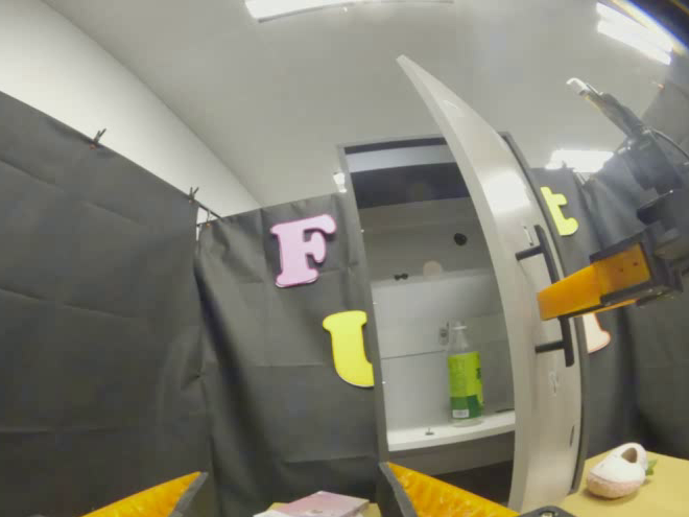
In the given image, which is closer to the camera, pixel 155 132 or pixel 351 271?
pixel 351 271

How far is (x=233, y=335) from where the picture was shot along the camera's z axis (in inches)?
47.48

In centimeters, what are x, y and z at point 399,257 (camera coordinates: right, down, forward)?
(15.0, -0.5, 90.1)

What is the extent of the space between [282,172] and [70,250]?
2624 millimetres

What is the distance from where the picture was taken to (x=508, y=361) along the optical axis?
0.76 metres

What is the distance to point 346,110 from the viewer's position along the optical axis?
7.918ft

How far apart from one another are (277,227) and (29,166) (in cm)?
108.0

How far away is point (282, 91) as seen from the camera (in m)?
2.14

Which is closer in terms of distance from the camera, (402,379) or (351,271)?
(402,379)

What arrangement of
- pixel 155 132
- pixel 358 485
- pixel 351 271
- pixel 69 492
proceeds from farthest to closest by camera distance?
pixel 155 132 → pixel 351 271 → pixel 358 485 → pixel 69 492

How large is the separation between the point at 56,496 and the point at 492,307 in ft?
4.14

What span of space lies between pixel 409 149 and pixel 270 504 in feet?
4.40

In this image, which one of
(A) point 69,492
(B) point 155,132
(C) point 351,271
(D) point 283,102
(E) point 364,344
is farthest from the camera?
(D) point 283,102

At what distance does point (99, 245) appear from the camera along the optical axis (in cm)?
85.7

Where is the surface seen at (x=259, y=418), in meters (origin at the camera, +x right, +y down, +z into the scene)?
(-0.289, 0.646, 1.033)

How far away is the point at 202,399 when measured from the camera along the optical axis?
3.522ft

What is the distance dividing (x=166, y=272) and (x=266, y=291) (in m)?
0.42

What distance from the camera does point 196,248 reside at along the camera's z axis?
4.754ft

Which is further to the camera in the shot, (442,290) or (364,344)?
(364,344)

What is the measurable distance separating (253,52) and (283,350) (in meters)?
2.02

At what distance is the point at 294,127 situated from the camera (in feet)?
8.40

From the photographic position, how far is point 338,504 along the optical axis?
0.62 metres

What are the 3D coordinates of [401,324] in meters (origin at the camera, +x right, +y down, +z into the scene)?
(0.148, 0.185, 0.825)
